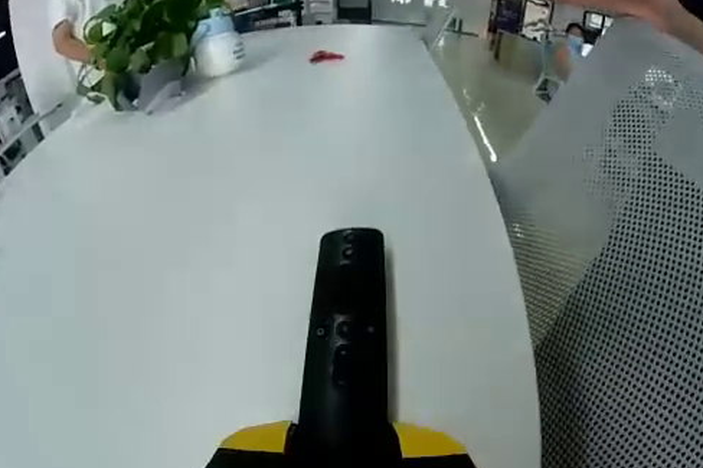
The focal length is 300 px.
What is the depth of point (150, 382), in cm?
13.6
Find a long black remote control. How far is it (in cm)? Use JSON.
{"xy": [339, 438], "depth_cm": 9.8}
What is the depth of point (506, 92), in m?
2.439
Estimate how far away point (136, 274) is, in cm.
18.1
